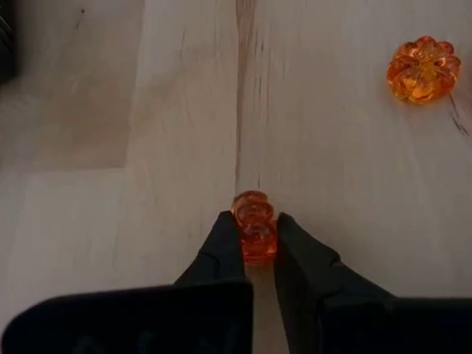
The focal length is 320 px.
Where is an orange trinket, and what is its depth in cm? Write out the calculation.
Pixel: (424, 68)
Opposite edges: (412, 42), (435, 99)
Size in pixels = √((435 - 412)² + (99 - 42)²) = 61 px
Physical size ≈ 2.1 cm
Distance from the camera = focal length · physical size / size in pixels = 320 · 2.1 / 61 = 11.0 cm
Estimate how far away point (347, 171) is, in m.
0.109
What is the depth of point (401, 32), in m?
0.117
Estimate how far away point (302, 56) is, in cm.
12.2
